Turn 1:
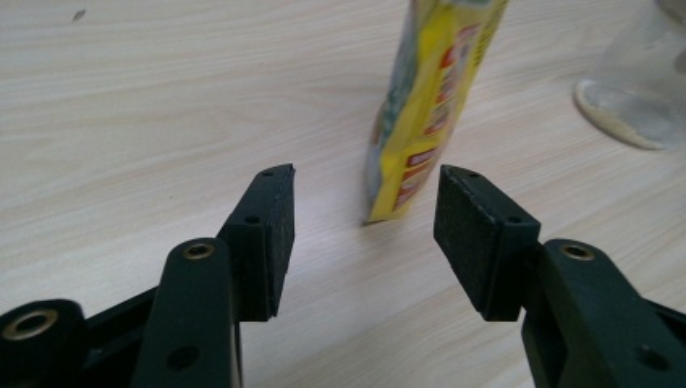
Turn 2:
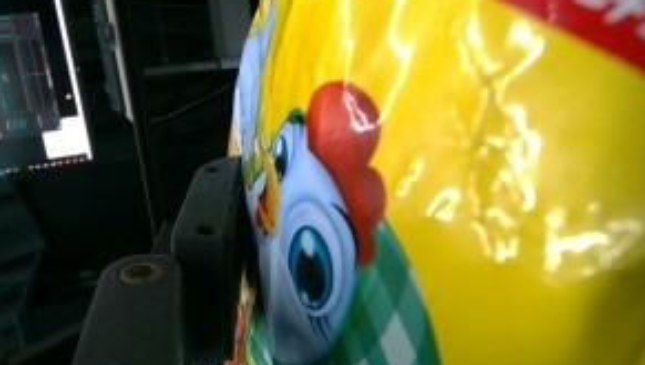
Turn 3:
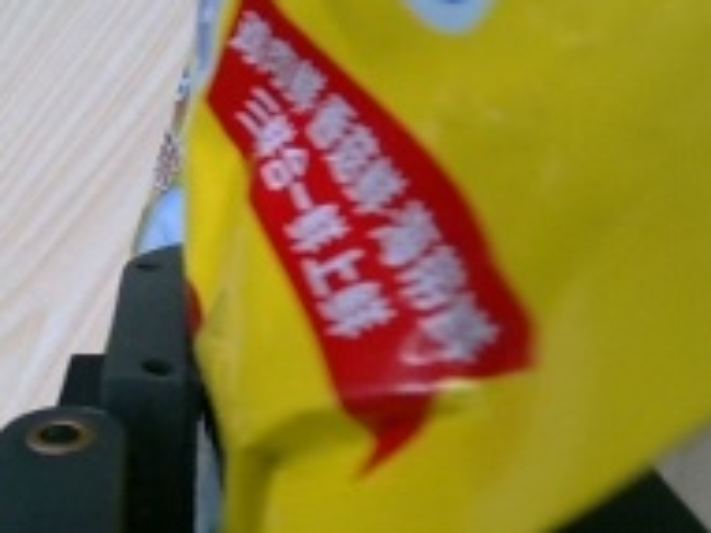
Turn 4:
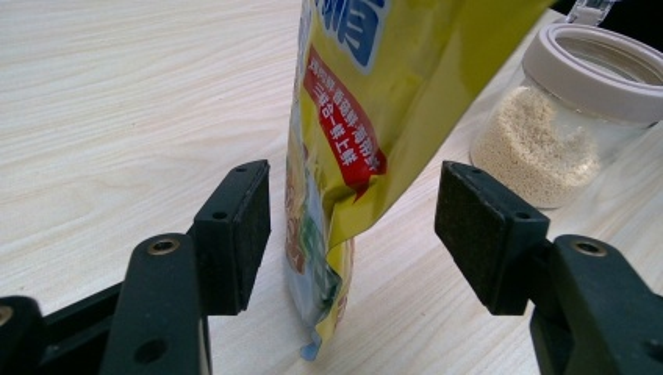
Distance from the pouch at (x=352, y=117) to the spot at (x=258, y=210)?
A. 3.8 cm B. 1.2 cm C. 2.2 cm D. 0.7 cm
A.
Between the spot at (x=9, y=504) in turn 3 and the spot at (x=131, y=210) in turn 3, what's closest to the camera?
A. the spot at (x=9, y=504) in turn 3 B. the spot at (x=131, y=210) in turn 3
A.
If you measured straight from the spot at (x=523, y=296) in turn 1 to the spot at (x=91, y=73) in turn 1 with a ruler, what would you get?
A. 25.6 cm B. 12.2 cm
A.
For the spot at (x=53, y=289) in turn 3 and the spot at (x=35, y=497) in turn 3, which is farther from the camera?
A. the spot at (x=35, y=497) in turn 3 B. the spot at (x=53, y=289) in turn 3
B.
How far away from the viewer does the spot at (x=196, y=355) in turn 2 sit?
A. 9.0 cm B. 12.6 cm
A.
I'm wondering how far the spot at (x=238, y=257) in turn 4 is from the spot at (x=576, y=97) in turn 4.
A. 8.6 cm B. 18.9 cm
B.
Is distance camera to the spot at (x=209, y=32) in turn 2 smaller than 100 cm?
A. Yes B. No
B.
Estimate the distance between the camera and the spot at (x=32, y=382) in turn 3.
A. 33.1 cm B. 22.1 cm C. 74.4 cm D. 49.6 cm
B.
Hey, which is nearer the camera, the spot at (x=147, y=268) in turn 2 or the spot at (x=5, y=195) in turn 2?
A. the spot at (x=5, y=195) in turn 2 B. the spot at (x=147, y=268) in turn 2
B.
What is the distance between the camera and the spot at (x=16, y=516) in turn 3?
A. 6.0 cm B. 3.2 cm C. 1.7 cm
A.
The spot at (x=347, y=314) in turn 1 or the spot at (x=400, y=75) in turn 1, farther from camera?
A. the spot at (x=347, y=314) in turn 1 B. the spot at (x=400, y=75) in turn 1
A.
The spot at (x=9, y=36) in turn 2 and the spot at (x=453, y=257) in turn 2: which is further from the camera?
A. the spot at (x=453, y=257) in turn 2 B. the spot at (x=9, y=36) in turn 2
B.
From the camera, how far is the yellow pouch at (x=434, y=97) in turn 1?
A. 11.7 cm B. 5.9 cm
A.
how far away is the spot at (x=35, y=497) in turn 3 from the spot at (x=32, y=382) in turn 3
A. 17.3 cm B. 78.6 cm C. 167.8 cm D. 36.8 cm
A.
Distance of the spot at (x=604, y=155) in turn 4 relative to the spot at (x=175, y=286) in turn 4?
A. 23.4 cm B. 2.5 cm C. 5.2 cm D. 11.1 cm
A.
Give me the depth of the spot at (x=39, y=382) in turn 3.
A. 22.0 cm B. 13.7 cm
A.
